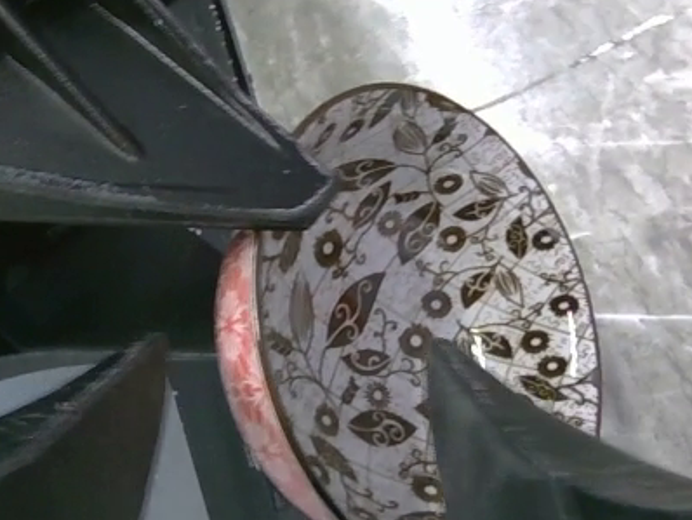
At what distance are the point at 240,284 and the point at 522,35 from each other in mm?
262

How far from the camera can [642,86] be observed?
31.1 cm

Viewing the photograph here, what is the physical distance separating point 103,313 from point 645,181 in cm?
24.1

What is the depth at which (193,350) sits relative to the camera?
0.611 feet

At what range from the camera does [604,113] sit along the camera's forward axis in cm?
31.9

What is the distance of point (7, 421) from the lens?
0.094 meters

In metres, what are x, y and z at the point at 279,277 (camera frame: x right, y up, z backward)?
(-0.018, -0.005, -0.179)

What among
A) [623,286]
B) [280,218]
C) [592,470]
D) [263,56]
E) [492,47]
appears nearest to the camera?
[592,470]

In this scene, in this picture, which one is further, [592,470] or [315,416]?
[315,416]

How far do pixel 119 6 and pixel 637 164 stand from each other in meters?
0.249

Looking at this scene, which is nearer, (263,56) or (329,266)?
(329,266)

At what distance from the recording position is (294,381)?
7.07 inches

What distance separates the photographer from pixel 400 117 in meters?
0.176

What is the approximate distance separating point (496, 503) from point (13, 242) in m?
0.162

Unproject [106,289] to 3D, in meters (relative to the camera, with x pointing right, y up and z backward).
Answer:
(-0.068, -0.008, -0.193)

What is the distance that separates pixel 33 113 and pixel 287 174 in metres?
0.050

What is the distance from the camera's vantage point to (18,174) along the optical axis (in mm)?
115

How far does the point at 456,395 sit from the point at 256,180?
5.3 cm

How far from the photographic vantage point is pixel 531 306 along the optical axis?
20.3 cm

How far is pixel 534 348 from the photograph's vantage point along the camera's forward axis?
0.201 meters

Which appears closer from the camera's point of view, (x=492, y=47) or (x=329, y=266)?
(x=329, y=266)

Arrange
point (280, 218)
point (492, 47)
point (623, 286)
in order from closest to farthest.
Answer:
point (280, 218) → point (623, 286) → point (492, 47)

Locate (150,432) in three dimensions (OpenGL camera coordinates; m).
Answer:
(-0.037, -0.033, -0.129)
